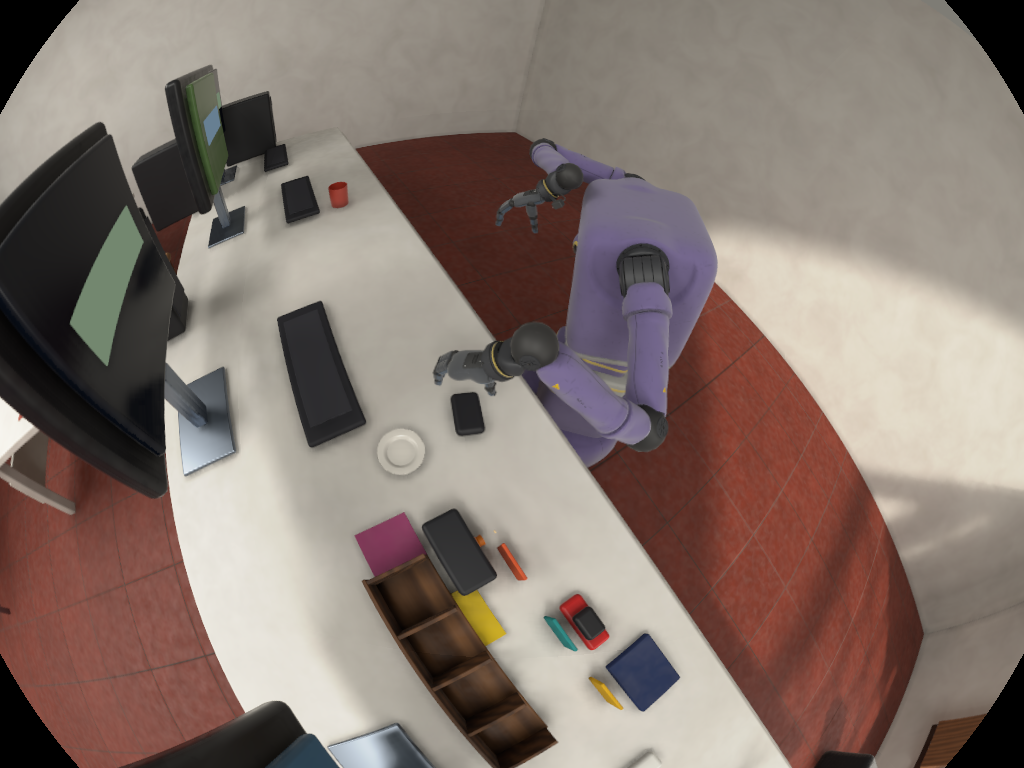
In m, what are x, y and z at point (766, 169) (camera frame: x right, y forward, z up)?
(2.032, 1.884, 1.713)

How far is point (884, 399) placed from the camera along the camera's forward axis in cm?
163.8

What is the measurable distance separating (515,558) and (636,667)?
1.232 feet

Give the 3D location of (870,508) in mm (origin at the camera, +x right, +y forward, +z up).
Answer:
(3161, 1754, -1098)

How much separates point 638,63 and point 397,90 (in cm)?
261.6

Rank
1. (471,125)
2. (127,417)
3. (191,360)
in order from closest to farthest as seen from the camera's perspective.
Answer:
(127,417) < (191,360) < (471,125)

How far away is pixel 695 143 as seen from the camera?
7.506ft

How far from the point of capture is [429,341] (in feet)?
3.02

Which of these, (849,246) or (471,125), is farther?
(471,125)

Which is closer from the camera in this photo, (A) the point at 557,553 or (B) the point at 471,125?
(A) the point at 557,553

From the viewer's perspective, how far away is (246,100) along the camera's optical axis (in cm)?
114.0

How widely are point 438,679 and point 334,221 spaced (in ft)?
4.87

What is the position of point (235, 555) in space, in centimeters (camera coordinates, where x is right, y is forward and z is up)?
(-60.4, 52.7, -37.5)

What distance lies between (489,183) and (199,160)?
2747 millimetres

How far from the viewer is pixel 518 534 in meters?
0.69

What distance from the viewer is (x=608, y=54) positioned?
238.1cm

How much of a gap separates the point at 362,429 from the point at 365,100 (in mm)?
4023

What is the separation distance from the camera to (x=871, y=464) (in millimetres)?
1825

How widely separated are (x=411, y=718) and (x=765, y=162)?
357.6cm

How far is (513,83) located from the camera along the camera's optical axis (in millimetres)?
3407

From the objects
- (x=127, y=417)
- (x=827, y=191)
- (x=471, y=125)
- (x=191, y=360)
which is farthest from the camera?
(x=471, y=125)

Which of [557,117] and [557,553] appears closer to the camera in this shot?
[557,553]

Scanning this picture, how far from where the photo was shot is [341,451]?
715 mm
